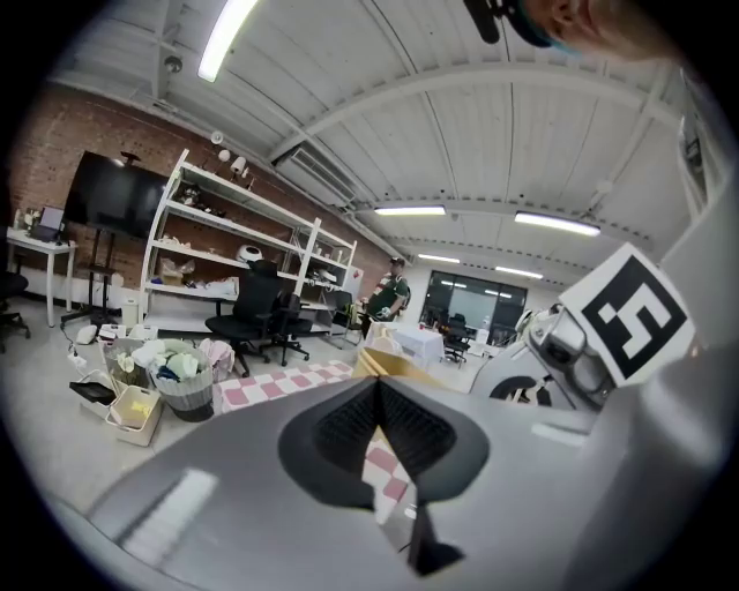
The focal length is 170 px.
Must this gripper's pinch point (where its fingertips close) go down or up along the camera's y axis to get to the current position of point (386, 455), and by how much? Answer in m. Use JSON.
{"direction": "down", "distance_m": 0.366}

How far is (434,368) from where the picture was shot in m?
2.752

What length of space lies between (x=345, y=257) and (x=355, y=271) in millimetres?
333

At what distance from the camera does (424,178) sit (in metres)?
2.091

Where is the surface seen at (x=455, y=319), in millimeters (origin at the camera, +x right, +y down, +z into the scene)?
(1988, 576, 3845)

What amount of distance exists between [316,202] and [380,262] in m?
2.668

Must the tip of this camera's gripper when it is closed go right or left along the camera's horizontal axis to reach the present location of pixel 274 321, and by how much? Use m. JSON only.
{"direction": "left", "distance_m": 1.132}

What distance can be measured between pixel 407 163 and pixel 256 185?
220.2 cm

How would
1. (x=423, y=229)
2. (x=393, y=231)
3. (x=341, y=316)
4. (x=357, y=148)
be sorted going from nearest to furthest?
1. (x=357, y=148)
2. (x=341, y=316)
3. (x=423, y=229)
4. (x=393, y=231)

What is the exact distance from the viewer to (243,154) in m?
1.729

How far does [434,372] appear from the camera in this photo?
259.3 cm

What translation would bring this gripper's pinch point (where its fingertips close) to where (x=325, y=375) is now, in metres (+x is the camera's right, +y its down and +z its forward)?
(-0.209, 0.300, 0.595)

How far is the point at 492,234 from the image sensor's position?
9.598 feet

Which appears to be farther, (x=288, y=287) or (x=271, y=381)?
(x=288, y=287)

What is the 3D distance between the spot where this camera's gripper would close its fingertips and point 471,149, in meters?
2.267

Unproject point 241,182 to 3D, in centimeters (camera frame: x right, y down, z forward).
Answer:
(-154.2, -133.9, 157.9)

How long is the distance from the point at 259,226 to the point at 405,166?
2281 mm

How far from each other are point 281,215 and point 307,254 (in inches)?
26.44

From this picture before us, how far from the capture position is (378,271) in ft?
16.995

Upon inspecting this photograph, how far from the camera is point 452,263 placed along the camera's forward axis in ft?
16.683

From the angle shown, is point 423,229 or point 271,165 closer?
point 271,165

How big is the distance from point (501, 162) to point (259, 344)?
3558 mm

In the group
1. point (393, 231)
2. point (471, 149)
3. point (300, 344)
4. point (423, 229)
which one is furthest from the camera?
point (393, 231)

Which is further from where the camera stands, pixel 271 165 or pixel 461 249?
pixel 461 249

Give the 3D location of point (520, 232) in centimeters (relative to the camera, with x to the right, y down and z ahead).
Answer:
(266.3, -111.6, 245.1)

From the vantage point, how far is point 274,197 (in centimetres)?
237.7

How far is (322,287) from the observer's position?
3.387m
